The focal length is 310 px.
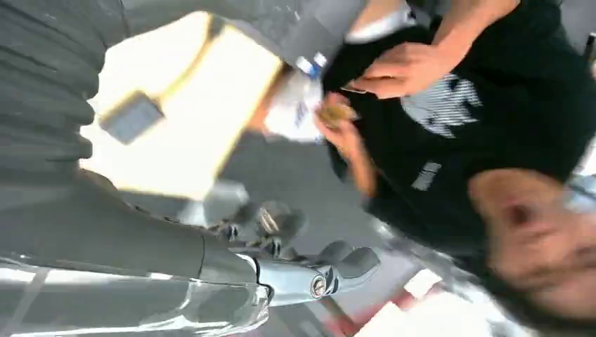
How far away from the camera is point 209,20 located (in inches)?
15.82

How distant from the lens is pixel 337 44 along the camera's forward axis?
1.921 ft
